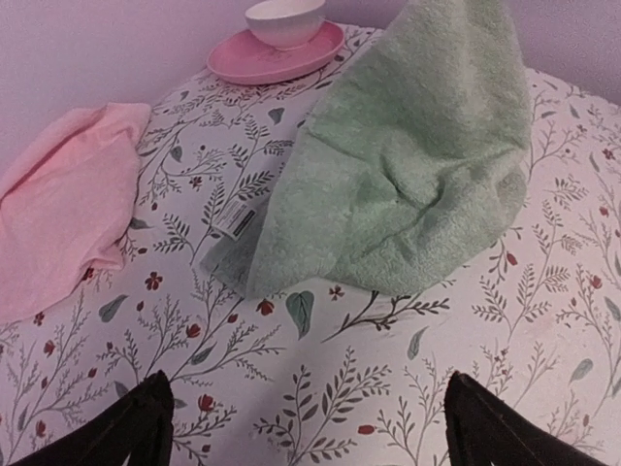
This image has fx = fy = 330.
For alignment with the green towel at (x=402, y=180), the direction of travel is right.
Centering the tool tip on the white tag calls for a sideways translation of 2.5 in left.
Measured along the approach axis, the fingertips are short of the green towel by 6.8 in.
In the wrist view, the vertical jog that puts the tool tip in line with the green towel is 0.6 in up.
